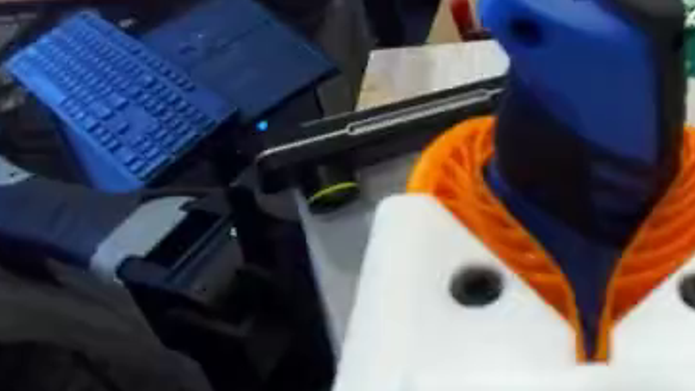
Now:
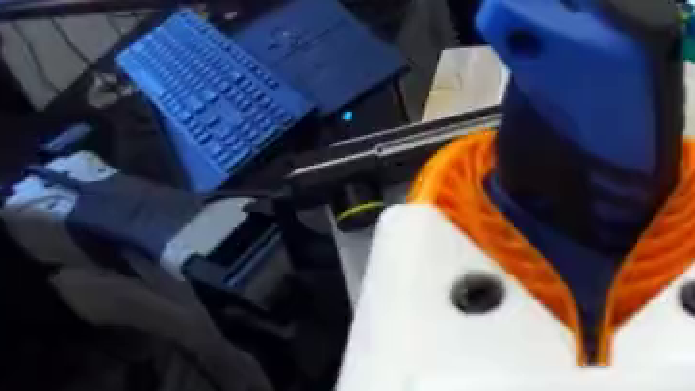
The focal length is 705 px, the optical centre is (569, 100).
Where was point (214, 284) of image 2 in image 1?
[155, 284]
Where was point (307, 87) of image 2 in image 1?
[226, 91]
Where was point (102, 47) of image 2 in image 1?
out of view
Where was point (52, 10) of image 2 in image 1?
out of view
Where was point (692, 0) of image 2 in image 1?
hidden
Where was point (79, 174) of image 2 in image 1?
out of view
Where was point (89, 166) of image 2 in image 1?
out of view
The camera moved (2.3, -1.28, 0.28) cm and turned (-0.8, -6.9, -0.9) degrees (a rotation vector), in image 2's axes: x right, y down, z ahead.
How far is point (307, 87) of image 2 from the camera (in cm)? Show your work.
Match in image 1: (226, 91)
Lens distortion: small
Corrected for the turn = (226, 91) rotated by (0.8, 6.9, 0.9) degrees = (326, 77)
Disparity in x = 326 − 307 = 19 px
Pixels from centre = 326 − 569 = -243 px
Depth = (focal length × move right − pixels from centre × move ahead) / disparity = (705 × 2.3 − (-243) × 0.28) / 19 = (1621.5 − (-68.04)) / 19 = 1689.54 / 19 = 88.9 cm
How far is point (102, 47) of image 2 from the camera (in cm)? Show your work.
Match in image 1: out of view, so can't triangulate
Depth by eye ≈ 273.0 cm
